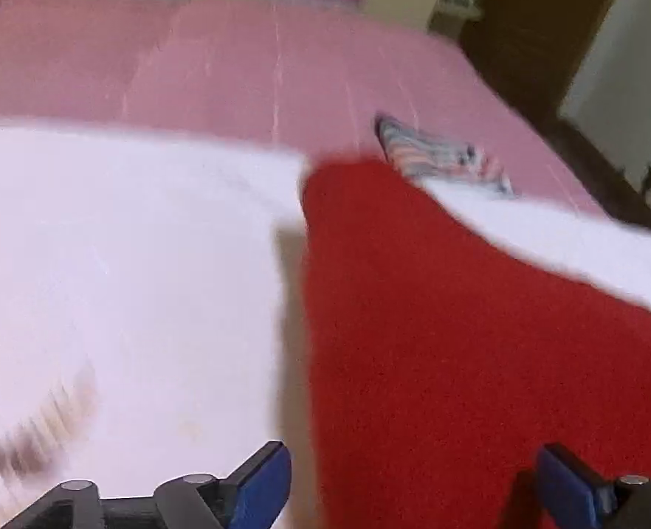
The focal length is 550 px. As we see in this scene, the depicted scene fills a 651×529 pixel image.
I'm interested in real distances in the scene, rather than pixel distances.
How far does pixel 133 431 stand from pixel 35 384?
0.05 m

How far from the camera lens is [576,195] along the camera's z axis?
40.32 inches

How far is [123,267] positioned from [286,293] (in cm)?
8.5

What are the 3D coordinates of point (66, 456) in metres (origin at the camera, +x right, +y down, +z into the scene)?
(-0.101, 0.068, 0.185)

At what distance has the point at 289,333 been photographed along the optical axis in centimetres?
26.2

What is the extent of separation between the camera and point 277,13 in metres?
1.62

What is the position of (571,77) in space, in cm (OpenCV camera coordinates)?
(150.6, -123.3, 313.8)

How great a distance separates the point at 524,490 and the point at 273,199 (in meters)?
0.25

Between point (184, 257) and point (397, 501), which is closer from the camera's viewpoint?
point (397, 501)

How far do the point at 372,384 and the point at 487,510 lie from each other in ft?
0.17

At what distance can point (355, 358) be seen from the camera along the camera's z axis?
0.17 meters

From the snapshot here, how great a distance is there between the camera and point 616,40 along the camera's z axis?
2.86 metres

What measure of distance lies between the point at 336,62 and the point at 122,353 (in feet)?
3.99

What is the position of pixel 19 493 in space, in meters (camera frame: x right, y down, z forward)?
(-0.115, 0.078, 0.167)

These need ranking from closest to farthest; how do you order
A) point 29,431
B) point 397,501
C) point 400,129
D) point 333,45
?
point 397,501 < point 29,431 < point 400,129 < point 333,45

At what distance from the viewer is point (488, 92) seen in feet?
4.84

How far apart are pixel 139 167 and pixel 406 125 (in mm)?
819

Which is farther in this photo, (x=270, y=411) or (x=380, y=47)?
(x=380, y=47)

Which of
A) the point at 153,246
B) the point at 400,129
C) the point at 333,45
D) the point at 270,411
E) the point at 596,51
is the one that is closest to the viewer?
the point at 270,411

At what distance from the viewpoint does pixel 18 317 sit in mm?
228

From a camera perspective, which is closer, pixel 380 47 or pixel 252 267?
pixel 252 267

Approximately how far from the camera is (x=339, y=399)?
0.543 feet

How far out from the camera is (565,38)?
9.689 ft
